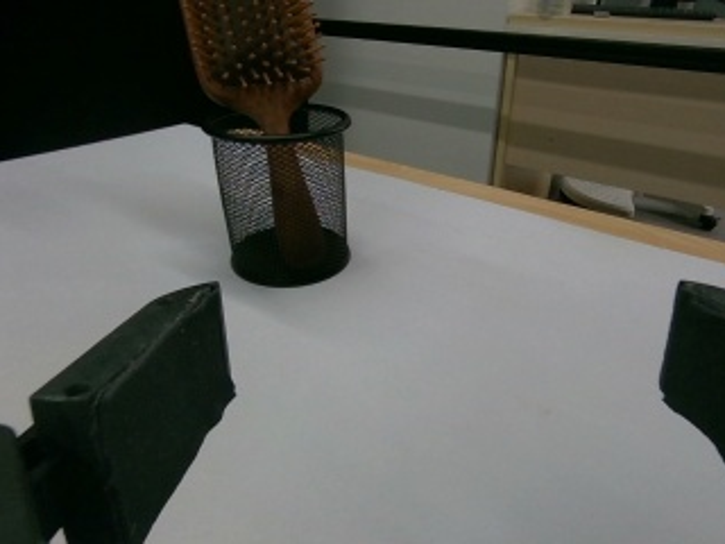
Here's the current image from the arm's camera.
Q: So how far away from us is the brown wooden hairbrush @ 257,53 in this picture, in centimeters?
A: 31.6
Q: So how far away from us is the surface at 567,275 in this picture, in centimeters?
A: 33.6
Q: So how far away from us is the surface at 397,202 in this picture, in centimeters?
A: 45.2
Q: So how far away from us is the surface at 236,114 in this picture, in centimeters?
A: 33.6
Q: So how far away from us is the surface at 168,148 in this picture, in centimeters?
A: 59.7
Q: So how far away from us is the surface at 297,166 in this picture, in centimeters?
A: 29.3
